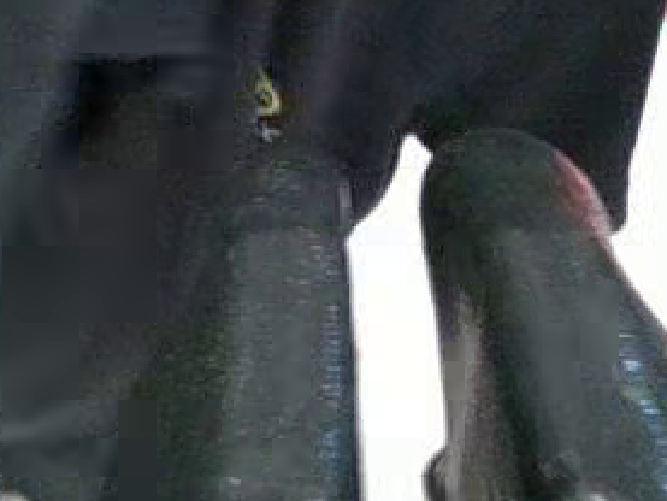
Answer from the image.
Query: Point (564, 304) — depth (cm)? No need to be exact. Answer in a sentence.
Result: Measured from the camera, point (564, 304) is 7 cm away.
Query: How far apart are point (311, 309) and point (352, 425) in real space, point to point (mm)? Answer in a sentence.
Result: The estimated distance from point (352, 425) to point (311, 309) is 9 mm.
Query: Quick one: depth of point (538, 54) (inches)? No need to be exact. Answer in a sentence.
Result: From where the picture was taken, point (538, 54) is about 12 in away.
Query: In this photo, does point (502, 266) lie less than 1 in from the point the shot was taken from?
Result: No.
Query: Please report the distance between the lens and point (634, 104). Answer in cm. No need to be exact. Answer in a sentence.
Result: Point (634, 104) has a depth from the camera of 33 cm.
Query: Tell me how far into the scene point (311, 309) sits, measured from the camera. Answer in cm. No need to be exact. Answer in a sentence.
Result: Point (311, 309) lies at roughly 7 cm from the camera.
